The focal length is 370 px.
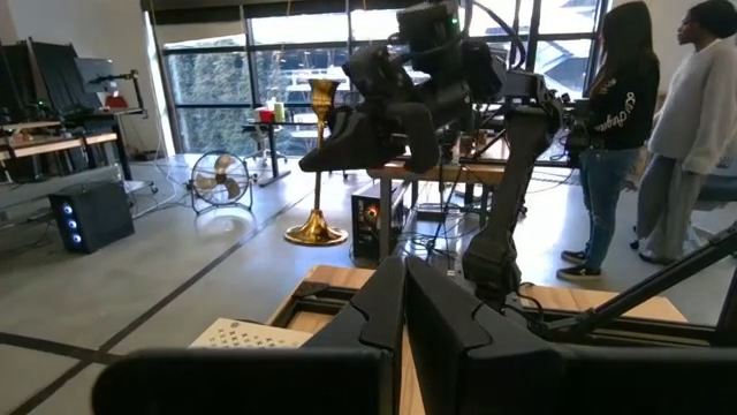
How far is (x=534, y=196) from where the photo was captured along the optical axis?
4.250m

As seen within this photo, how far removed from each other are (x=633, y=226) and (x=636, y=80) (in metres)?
1.844

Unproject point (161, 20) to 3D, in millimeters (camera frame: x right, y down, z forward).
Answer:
(-2847, -2605, 5035)

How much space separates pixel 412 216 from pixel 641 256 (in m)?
1.728

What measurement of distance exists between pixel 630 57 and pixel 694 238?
1.928m

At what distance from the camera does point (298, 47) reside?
4829 mm

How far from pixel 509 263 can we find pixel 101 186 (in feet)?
11.651

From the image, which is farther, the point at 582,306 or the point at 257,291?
the point at 257,291

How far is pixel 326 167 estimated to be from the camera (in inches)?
14.93

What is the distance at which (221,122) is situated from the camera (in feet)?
17.472

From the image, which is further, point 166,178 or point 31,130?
point 166,178

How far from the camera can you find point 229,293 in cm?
245.3

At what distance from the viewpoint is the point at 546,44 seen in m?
4.353

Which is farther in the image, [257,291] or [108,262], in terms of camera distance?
[108,262]

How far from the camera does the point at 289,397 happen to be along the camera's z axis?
0.119ft

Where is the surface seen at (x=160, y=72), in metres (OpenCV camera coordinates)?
(-2.911, -1.930, 5.130)

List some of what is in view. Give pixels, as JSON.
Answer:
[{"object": "shiny gold candle stick holder", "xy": [317, 232]}]

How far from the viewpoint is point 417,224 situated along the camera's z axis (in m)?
3.032
